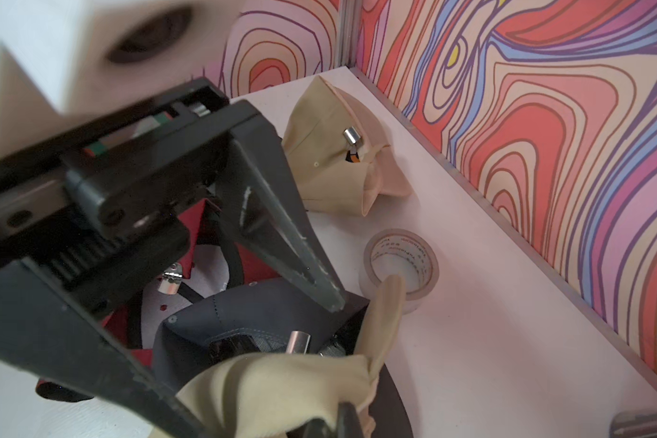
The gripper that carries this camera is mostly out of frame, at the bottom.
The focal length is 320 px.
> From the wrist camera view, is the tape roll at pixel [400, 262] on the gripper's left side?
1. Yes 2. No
2.
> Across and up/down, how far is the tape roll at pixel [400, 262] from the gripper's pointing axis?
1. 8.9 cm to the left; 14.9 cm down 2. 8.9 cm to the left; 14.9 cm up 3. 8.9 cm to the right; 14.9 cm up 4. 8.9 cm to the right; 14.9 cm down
4.
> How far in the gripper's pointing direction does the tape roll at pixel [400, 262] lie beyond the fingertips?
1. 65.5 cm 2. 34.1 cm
2.
